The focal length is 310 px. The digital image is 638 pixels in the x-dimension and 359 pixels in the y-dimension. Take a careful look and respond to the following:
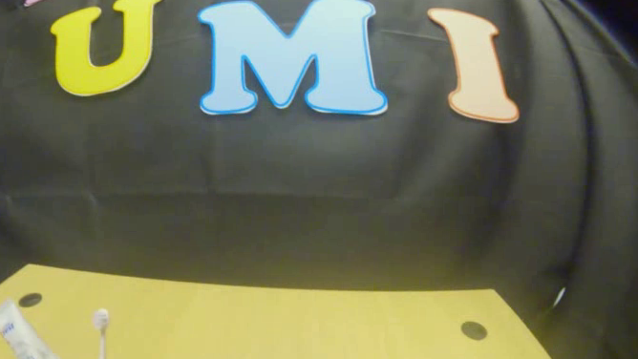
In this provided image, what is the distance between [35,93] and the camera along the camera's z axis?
0.503m

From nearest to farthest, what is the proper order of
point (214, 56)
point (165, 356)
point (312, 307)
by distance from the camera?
point (165, 356), point (312, 307), point (214, 56)

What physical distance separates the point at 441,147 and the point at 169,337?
615 millimetres

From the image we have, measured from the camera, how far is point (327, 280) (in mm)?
618

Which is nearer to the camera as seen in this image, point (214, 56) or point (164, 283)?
point (164, 283)

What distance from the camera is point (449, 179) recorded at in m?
0.589

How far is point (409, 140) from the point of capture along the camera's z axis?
1.902 feet

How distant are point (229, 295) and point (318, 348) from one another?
198 mm

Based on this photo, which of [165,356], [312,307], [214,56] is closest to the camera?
[165,356]

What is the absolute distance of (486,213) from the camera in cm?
60.0

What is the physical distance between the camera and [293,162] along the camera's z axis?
0.586 m

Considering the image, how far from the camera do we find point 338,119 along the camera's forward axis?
57.5cm

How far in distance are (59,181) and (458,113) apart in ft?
2.959

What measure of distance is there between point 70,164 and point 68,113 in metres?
0.146

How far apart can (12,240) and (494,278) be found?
1307 mm

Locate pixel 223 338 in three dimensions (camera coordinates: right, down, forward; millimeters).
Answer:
(-130, 260, 372)

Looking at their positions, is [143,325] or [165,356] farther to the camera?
[143,325]

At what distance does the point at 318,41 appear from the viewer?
1.803 feet

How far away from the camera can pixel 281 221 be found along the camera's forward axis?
599mm

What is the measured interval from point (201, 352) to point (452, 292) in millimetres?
512

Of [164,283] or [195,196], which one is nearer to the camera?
[164,283]

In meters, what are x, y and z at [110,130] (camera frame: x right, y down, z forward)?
(-0.432, -0.148, 0.548)

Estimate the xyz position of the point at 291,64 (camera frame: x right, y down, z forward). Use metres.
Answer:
(-0.037, -0.255, 0.557)
